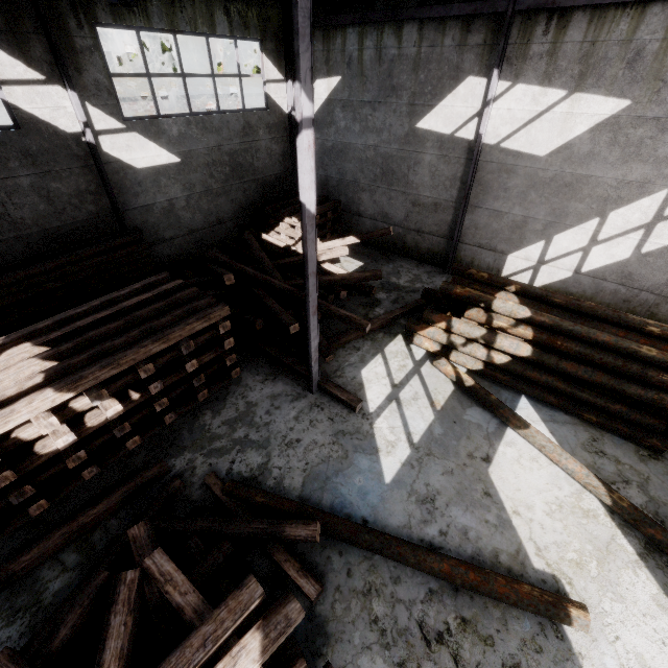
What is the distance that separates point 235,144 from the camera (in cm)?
1248

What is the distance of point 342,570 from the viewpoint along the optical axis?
5047 mm

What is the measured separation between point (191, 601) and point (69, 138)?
10984 mm

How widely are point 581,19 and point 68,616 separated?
1436 centimetres

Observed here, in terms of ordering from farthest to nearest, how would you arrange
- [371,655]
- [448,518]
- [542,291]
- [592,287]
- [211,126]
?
[211,126], [592,287], [542,291], [448,518], [371,655]

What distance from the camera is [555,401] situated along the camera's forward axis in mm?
7391

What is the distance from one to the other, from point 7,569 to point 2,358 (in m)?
3.25

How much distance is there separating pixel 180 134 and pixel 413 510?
1254cm

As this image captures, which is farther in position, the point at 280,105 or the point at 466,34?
the point at 280,105

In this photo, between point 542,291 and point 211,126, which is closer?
point 542,291

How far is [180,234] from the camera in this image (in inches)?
478

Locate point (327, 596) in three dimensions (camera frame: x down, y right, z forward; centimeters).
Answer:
(377, -10, 479)

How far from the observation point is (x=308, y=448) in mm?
6691

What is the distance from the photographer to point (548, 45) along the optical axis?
8305 mm

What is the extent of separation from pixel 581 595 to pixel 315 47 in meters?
16.3

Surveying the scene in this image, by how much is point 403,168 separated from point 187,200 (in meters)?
7.82

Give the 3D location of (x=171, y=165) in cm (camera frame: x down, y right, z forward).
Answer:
(-556, -535, 1101)

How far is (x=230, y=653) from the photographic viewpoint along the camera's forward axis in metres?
2.97

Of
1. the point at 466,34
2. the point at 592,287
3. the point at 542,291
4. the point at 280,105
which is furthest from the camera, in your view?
the point at 280,105

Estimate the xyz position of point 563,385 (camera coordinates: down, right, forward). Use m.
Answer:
(1.13, 4.99, 7.28)

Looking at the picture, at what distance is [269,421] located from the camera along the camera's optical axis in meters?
7.20

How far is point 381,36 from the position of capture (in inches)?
412
